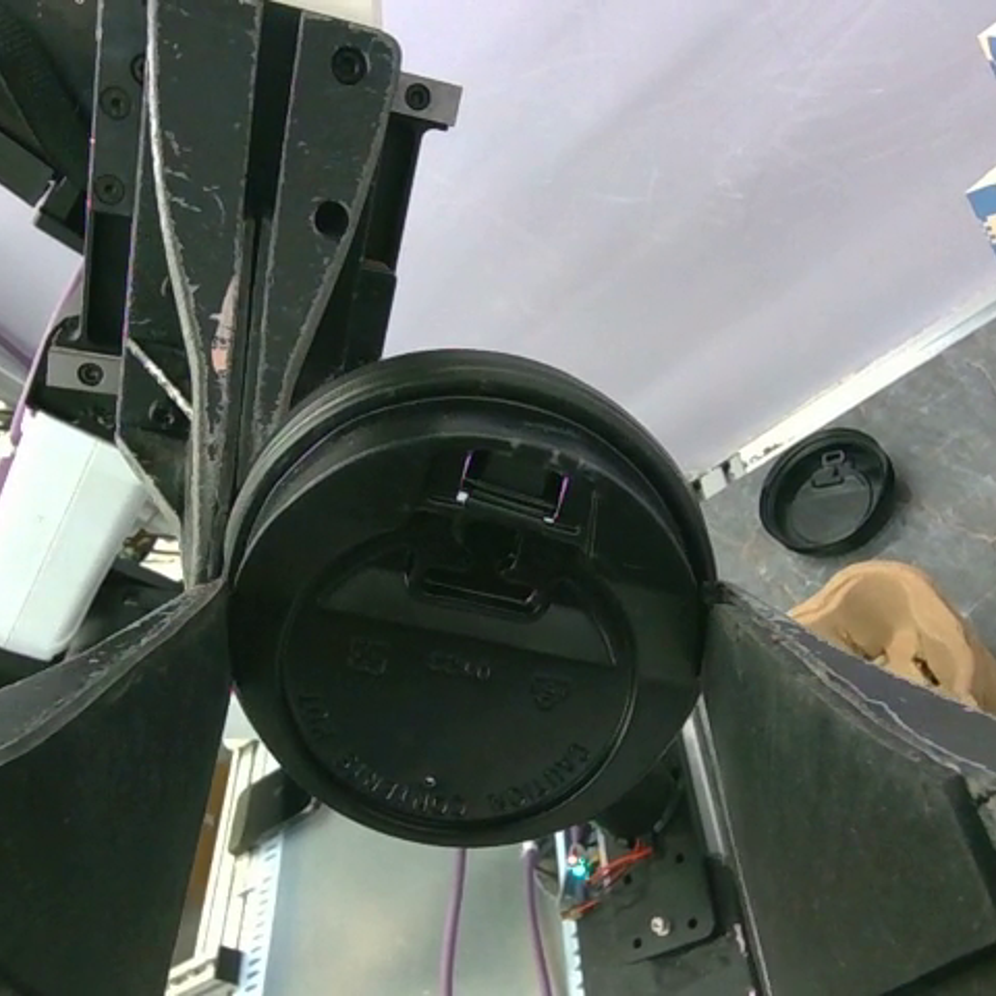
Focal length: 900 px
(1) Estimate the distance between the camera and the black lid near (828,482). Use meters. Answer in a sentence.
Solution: From the viewpoint of this photo, the black lid near (828,482) is 0.626 metres away.
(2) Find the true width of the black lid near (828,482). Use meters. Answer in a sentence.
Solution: The black lid near (828,482) is approximately 0.090 metres in width.
